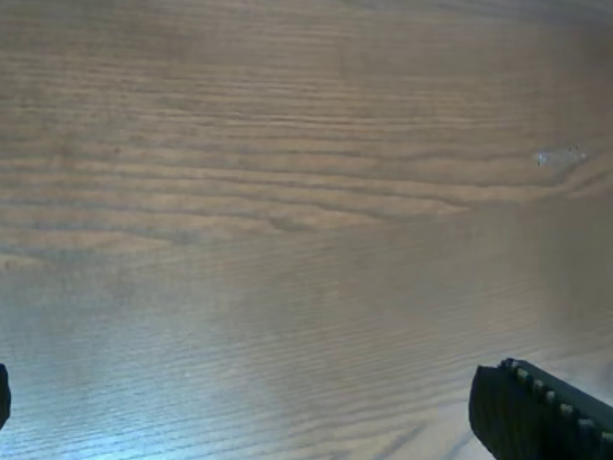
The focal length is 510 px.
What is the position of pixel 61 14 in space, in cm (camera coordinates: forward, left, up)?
(32.4, 16.8, 14.8)

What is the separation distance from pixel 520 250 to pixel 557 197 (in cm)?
8.2

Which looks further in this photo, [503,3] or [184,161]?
[503,3]

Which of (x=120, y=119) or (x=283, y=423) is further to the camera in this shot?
(x=283, y=423)

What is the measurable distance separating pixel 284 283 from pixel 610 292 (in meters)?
0.402

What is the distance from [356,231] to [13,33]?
0.297 meters

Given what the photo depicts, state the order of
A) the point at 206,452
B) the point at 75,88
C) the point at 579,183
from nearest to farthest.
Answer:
the point at 75,88
the point at 206,452
the point at 579,183

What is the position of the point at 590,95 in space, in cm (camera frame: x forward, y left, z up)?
(60.4, -31.5, 15.1)

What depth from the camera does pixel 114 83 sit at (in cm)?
34.0

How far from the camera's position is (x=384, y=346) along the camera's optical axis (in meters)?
0.445

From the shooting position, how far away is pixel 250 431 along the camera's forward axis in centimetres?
38.0

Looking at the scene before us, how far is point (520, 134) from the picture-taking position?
1.782 ft

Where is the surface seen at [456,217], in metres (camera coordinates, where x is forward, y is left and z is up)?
(0.493, -0.137, 0.012)

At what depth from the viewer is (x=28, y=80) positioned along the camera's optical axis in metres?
0.312

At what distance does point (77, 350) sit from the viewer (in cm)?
32.1

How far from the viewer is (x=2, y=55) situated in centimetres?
30.4

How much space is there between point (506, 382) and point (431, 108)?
1.377 feet

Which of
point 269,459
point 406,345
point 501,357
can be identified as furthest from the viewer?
point 501,357

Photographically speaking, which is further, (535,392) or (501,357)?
(501,357)

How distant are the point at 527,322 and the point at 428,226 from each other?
0.154 meters

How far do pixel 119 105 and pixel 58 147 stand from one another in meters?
0.052

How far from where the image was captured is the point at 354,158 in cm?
43.9

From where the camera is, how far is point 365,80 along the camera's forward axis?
1.476 feet
